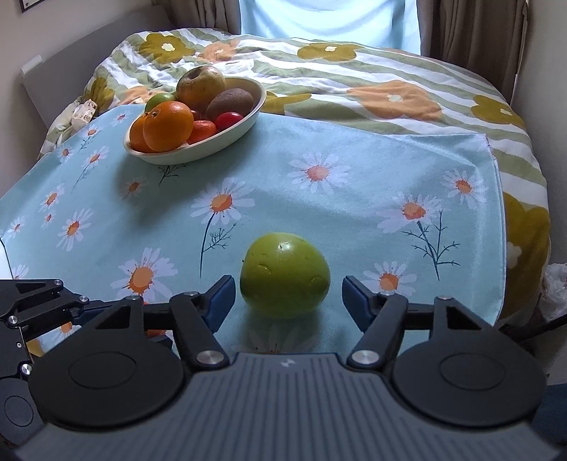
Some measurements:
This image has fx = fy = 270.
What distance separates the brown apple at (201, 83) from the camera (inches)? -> Approximately 12.1 inches.
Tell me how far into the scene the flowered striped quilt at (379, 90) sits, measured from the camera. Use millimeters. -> Approximately 711 millimeters.
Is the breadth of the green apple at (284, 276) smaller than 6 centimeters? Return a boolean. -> True
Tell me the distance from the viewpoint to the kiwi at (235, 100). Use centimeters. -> Approximately 29.9 centimeters.
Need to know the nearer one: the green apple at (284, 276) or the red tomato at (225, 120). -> The green apple.
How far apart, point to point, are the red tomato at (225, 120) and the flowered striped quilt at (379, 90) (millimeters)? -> Approximately 623 millimeters.
